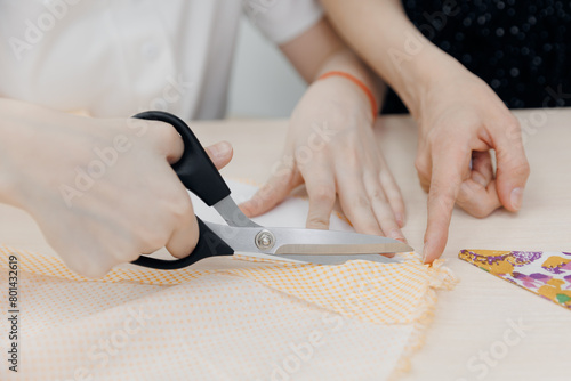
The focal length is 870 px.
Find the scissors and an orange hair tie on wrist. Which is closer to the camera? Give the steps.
Scissors: pixel (249, 229), depth ≈ 55.2 cm
Orange hair tie on wrist: pixel (358, 83), depth ≈ 75.3 cm
Comparison: 55.2 < 75.3
Closer: scissors
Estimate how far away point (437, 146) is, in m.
0.622
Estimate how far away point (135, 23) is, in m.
0.739
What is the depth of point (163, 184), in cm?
49.7
